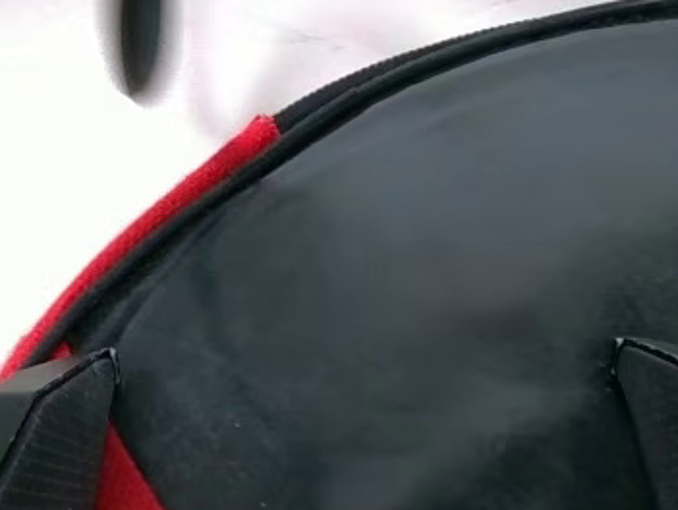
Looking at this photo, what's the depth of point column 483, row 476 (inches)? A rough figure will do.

4 in.

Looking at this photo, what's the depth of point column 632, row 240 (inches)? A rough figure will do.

5 in.

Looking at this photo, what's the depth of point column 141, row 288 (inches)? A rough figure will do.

4 in.

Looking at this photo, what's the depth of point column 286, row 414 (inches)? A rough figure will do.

4 in.

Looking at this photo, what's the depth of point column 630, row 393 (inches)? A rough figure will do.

4 in.

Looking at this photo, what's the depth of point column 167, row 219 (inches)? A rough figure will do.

4 in.

